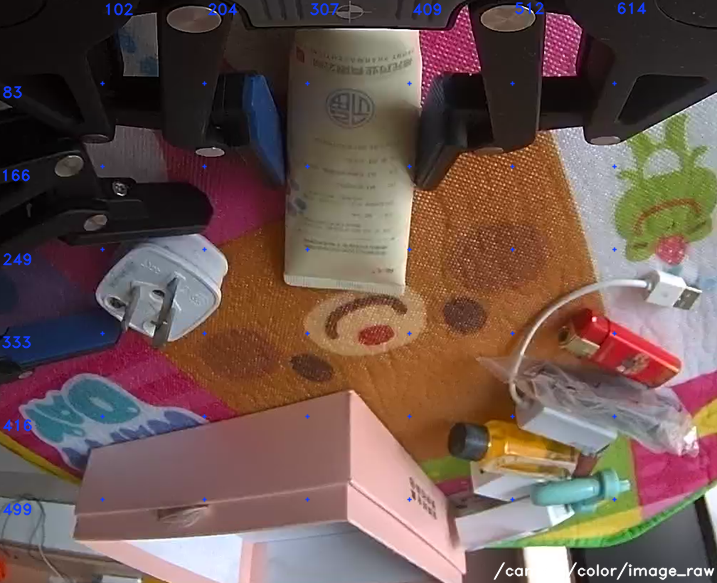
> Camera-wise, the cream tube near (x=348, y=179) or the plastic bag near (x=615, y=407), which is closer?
cream tube
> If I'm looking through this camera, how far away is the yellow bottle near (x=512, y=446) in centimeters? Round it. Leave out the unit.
27
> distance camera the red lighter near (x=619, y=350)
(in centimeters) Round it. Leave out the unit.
22
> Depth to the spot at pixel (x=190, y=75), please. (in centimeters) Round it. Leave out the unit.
8
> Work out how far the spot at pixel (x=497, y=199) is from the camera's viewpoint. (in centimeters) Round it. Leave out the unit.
18
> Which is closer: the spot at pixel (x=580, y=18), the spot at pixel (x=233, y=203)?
spot at pixel (x=580, y=18)
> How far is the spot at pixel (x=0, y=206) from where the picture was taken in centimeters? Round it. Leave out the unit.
10
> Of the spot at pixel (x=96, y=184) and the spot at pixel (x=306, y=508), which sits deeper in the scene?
spot at pixel (x=306, y=508)
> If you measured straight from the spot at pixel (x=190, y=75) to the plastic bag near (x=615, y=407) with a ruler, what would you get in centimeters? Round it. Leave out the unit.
24
